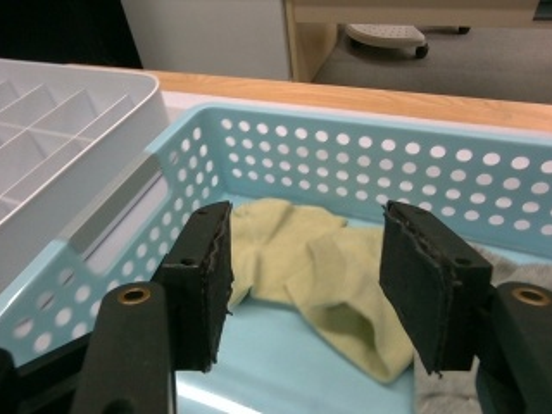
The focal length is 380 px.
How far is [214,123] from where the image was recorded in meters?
0.287

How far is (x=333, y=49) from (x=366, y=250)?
1883 mm

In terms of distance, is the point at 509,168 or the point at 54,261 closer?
the point at 54,261

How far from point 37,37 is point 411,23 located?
1.278 m

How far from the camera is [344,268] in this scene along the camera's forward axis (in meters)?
0.226

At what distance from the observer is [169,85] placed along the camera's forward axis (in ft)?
1.775

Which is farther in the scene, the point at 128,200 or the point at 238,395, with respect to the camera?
the point at 128,200

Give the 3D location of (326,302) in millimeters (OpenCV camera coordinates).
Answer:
(28, 53, 208)

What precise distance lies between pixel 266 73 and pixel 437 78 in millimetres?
727

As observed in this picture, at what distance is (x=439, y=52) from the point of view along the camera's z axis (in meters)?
1.754

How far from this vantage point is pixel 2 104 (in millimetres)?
434

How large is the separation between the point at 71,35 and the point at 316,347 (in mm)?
1546

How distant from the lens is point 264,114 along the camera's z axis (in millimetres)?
264

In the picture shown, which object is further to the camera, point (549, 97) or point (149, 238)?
point (549, 97)

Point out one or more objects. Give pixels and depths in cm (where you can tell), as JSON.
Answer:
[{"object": "grey sock", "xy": [540, 280]}, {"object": "pale yellow sock", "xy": [316, 266], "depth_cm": 24.1}]

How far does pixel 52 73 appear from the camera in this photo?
40.1cm

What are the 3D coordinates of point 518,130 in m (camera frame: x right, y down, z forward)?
(0.235, -0.075, 0.362)

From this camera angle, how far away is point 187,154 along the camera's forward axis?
0.274 m
